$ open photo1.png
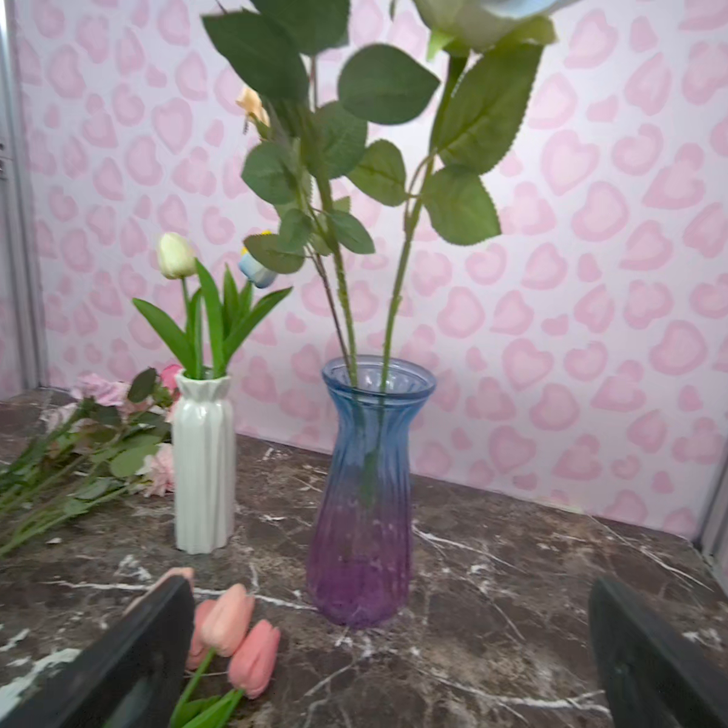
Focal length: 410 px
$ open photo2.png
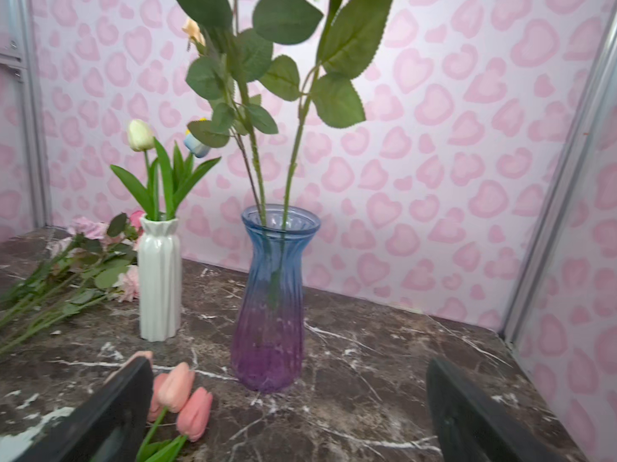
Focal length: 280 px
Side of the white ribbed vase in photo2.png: left.
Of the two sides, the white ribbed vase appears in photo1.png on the left.
